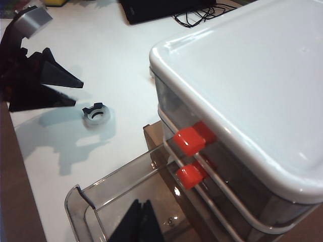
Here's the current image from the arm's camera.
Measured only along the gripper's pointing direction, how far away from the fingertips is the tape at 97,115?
The tape at 97,115: 32.9 cm.
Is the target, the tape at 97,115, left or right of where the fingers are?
left
